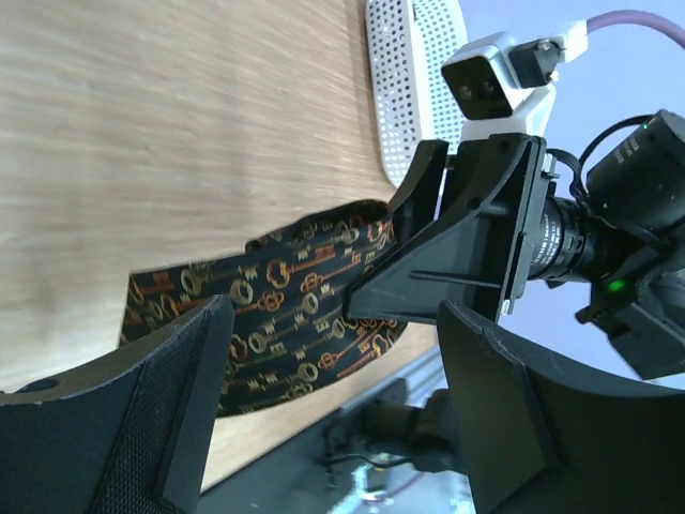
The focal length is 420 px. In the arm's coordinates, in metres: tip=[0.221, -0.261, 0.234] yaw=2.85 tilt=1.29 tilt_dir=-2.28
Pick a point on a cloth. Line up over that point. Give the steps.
Cloth: pixel (293, 342)
Spot straight below the gripper: (63, 324)
Gap right in the picture ≈ 0.025 m
Gap up in the picture ≈ -0.011 m
Picture right, in the arm's axes = (cos(yaw), sin(yaw)) = (cos(2.85), sin(2.85)) = (-0.958, 0.287)
Picture up, in the arm's axes = (-sin(yaw), cos(yaw)) = (-0.287, -0.958)
Move = gap right · picture right + gap up · picture up = 0.025 · (-0.958, 0.287) + (-0.011) · (-0.287, -0.958) = (-0.021, 0.018) m
New position = tip + move = (0.221, -0.261) + (-0.021, 0.018) = (0.200, -0.243) m
Length of the move = √((-0.021)² + 0.018²) = 0.028 m
Already lined up (within 0.02 m)? 0.028 ≥ 0.02, so no
